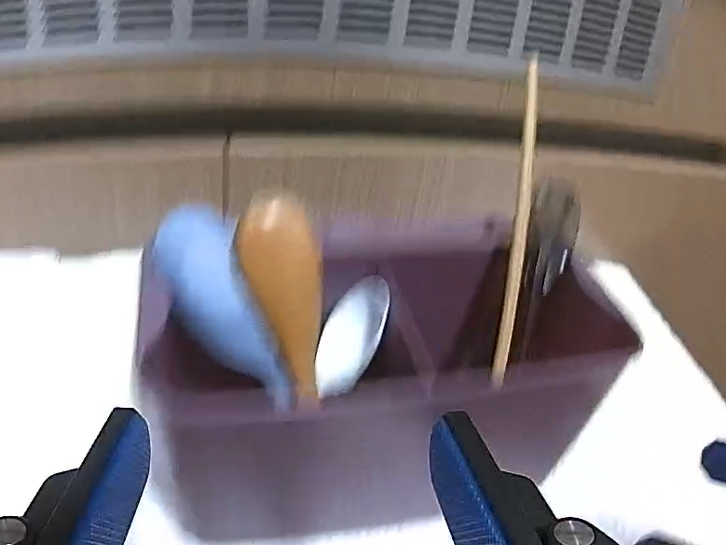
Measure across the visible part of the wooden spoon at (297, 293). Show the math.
True span: about 2.4 cm
Edge pixels: (258, 308), (322, 284)
Span in pixels = sqrt((322 - 258)^2 + (308 - 284)^2) = 68 px
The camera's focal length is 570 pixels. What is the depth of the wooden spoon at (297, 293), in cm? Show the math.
Depth = focal length * true span / span in pixels = 570 * 2.4 / 68 = 20.1 cm
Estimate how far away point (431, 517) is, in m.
0.23
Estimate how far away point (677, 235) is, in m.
0.41
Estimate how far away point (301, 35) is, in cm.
27.9
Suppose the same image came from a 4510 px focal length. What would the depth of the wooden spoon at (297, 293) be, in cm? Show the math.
Depth = focal length * true span / span in pixels = 4510 * 2.4 / 68 = 159.2 cm
